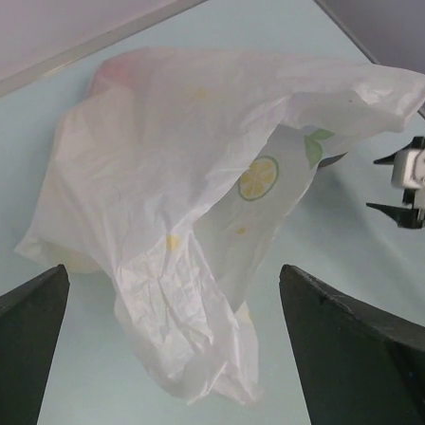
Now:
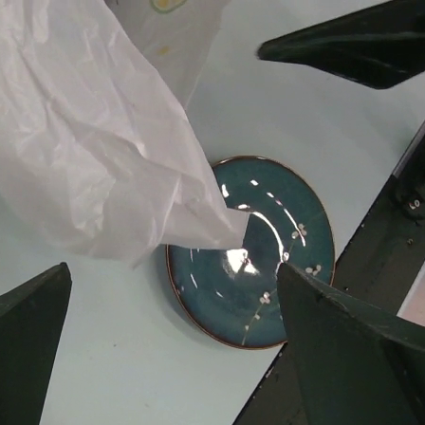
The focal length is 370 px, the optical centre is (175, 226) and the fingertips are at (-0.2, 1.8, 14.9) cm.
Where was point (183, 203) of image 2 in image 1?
[226, 374]
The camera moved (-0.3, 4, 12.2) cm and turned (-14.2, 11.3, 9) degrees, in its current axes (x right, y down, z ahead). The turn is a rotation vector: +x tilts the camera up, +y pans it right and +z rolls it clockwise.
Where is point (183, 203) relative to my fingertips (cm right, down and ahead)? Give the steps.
Match in image 1: (226, 374)
Lens distortion: small
Without the rotation = (226, 374) rotated by (14.2, -11.3, -9) degrees = (166, 271)
Parallax in y = 271 - 203 = 68 px
Pixels from centre = 271 - 226 = 45 px
Depth = (focal length * move down - pixels from centre * move ahead) / parallax = (370 * 4 - 45 * 12.2) / 68 = (1480 - 549) / 68 = 931 / 68 = 13.7 cm
Right of the camera = (x - centre x) * depth / focal length = (183 - 175) * 13.7 / 370 = 0.3 cm
Down from the camera = (y - centre y) * depth / focal length = (203 - 226) * 13.7 / 370 = -0.9 cm
Offset = (right, down, depth) - fingertips = (0.3, -0.9, 13.7) - (-0.2, 1.8, 14.9) = (0.5, -2.7, -1.2) cm
If I closed now, would that point be between the fingertips? no
